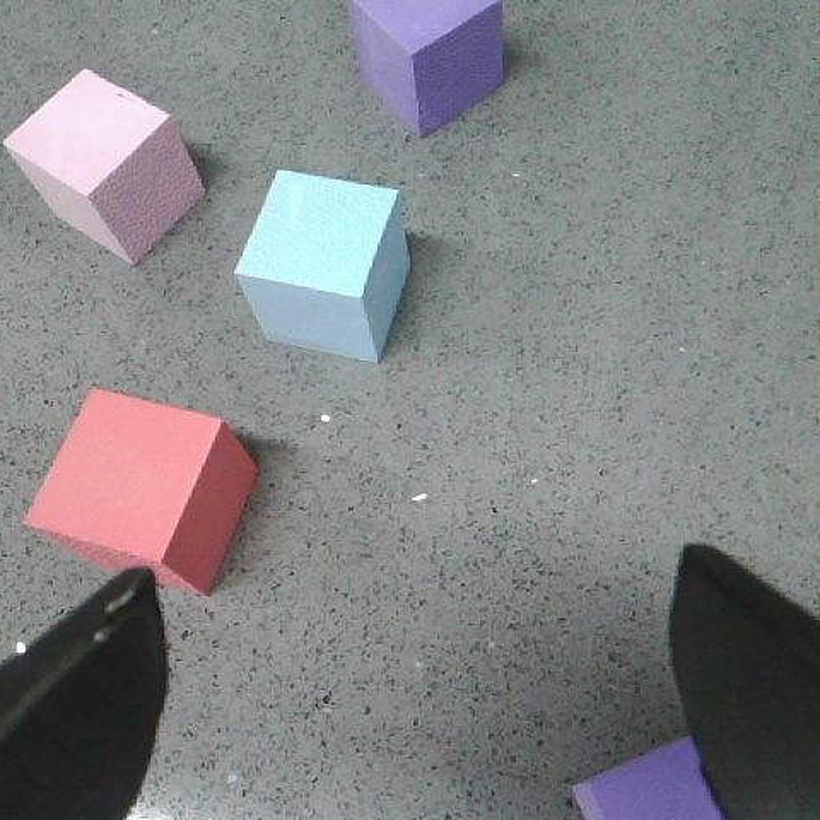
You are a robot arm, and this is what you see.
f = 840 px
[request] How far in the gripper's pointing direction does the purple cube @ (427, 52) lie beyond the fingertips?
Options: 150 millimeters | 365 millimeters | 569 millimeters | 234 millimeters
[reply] 365 millimeters
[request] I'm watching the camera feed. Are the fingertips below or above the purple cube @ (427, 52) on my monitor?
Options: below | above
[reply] below
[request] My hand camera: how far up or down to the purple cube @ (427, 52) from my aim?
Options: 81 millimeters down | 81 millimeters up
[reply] 81 millimeters up
